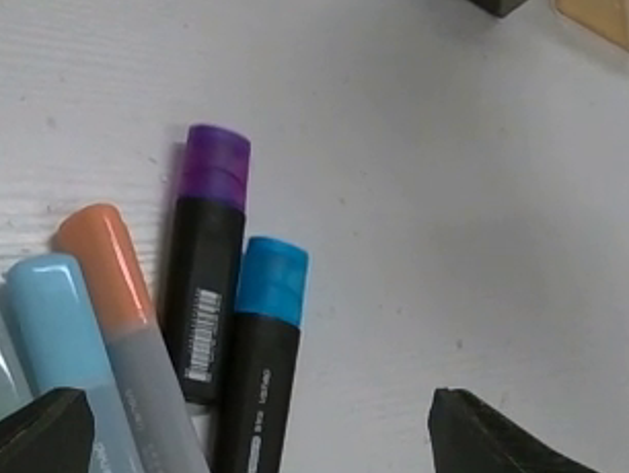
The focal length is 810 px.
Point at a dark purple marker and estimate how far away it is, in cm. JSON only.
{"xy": [198, 293], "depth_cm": 28.7}
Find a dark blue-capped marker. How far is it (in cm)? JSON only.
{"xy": [272, 282], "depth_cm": 30.0}
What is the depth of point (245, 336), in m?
0.292
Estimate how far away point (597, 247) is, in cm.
43.8
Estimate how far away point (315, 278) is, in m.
0.332
